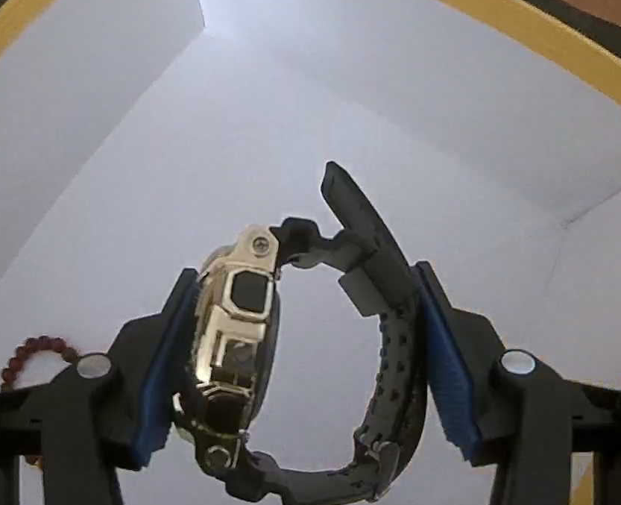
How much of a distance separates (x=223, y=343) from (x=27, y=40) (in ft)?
0.479

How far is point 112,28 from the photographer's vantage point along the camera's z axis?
0.179m

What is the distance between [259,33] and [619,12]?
1.108 meters

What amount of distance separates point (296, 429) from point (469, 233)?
12.1 centimetres

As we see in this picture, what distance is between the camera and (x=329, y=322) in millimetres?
205

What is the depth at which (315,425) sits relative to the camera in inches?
7.63

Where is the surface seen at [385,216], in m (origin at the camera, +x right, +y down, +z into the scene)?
(0.035, -0.017, 0.215)

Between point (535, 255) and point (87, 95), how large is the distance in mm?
233

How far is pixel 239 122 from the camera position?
227 millimetres

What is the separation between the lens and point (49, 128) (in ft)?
0.597

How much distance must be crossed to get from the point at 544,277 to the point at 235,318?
6.91 inches

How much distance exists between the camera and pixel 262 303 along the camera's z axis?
0.299ft

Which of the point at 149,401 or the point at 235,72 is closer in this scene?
the point at 149,401

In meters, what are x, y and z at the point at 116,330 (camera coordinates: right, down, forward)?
(-0.090, 0.040, 0.202)

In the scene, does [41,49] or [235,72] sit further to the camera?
[235,72]

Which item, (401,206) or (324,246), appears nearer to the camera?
(324,246)

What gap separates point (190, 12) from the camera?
0.219m

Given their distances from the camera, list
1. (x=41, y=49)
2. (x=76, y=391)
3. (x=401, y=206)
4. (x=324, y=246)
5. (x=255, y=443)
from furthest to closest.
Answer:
(x=401, y=206), (x=255, y=443), (x=41, y=49), (x=324, y=246), (x=76, y=391)

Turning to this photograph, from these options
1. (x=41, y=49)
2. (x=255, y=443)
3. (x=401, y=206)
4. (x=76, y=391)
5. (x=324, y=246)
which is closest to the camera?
(x=76, y=391)

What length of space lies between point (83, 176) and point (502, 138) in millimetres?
208

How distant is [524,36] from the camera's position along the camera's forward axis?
0.130 metres

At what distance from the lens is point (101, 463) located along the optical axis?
5.7 centimetres

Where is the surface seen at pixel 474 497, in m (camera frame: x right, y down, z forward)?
(0.075, 0.119, 0.184)
